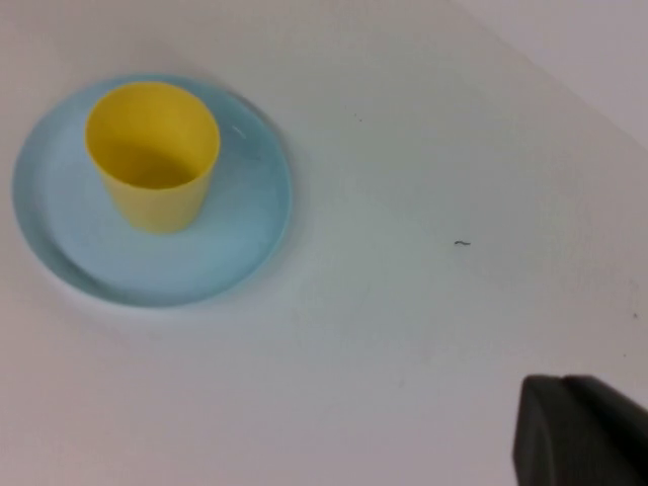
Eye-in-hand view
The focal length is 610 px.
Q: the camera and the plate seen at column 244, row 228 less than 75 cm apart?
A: yes
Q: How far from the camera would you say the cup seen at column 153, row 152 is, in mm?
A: 446 mm
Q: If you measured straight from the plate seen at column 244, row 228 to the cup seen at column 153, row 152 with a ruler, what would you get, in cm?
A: 9 cm
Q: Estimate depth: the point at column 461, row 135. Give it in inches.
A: 21 in
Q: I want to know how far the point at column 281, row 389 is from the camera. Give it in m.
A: 0.41 m
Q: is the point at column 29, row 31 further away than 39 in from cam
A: no
